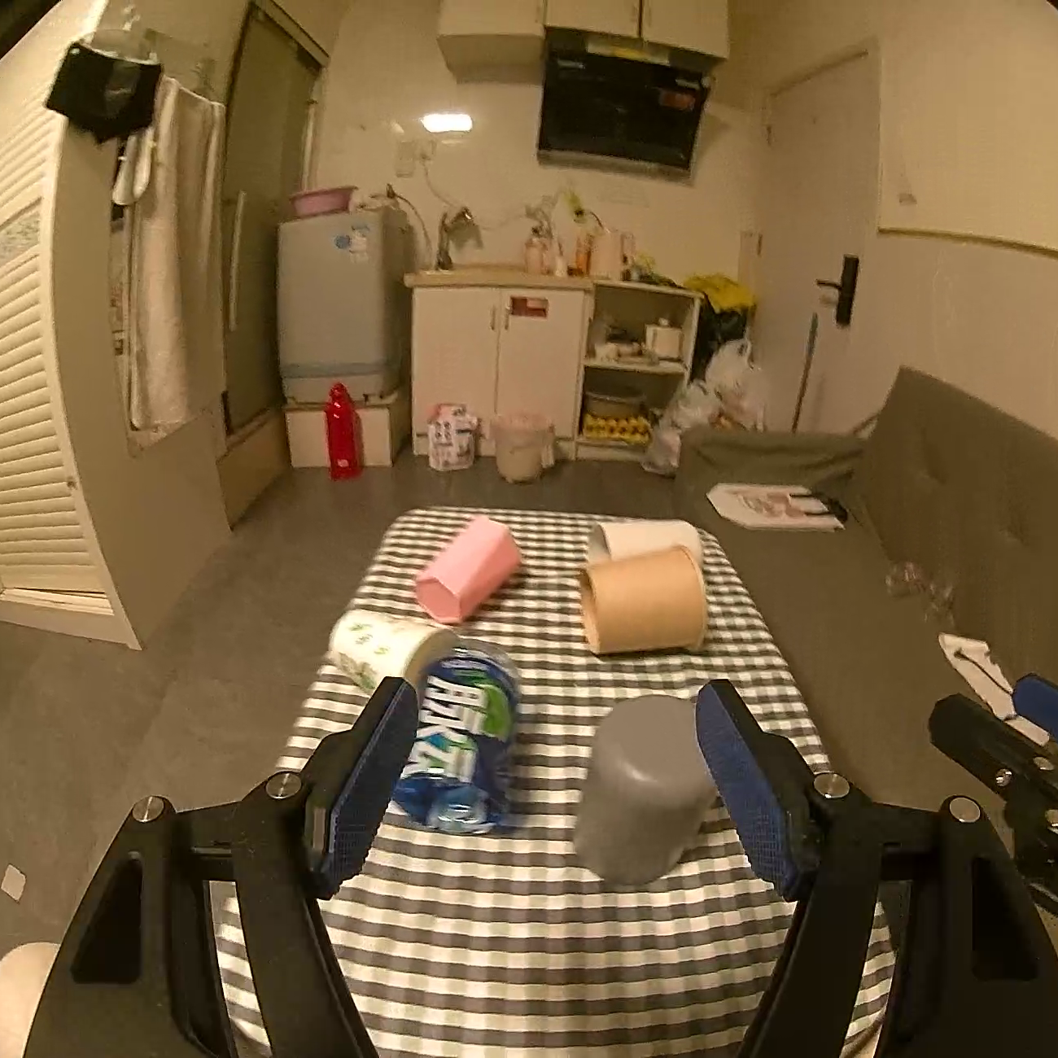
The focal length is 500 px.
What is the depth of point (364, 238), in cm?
151.2
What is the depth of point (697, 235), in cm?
201.4
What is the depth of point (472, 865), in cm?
24.7
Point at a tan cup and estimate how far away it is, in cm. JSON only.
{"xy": [648, 601], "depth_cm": 37.9}
